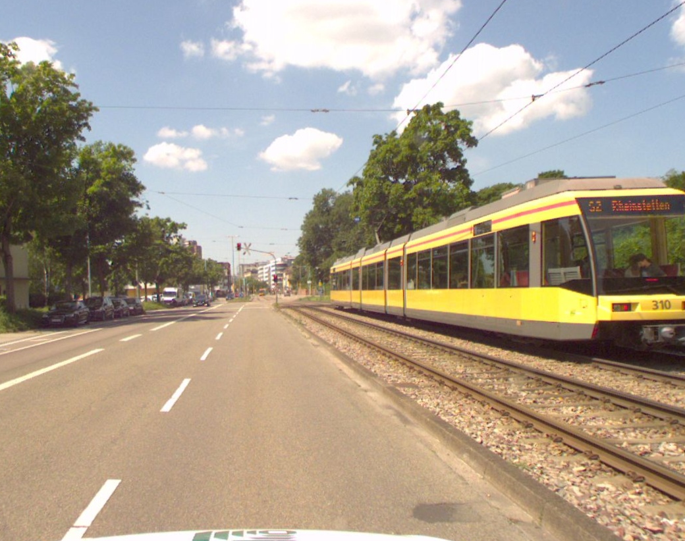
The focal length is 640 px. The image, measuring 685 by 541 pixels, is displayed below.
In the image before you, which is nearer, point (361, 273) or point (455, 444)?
point (455, 444)

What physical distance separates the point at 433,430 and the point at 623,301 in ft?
19.2

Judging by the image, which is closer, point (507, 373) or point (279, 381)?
point (279, 381)

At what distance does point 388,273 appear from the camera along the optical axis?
89.2 ft

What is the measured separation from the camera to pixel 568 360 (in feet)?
42.6

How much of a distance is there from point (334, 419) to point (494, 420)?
5.78 feet

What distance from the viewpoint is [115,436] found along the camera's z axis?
6.28m

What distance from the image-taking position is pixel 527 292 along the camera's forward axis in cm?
1362

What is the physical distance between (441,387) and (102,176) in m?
37.3

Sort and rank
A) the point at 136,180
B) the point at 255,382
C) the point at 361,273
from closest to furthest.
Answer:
the point at 255,382
the point at 361,273
the point at 136,180

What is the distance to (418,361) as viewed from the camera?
1357 cm

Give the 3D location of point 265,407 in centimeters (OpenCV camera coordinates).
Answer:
(-105, 175, 819)

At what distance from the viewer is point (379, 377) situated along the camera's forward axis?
33.5ft

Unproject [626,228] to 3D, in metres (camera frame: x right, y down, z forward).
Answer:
(5.98, -0.89, 15.24)

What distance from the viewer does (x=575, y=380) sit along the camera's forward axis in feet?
34.4

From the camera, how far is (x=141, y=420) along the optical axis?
7.20 m

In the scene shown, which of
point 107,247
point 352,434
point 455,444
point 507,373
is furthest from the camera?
point 107,247

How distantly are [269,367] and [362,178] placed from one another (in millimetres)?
46696

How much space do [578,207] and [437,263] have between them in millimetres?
8293

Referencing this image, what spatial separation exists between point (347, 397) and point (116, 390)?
3.59 meters

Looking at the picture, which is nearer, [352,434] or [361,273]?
[352,434]

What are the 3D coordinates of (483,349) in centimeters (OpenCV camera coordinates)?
(315, 183, 1572)

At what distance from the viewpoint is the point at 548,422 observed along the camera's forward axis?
6.86 metres
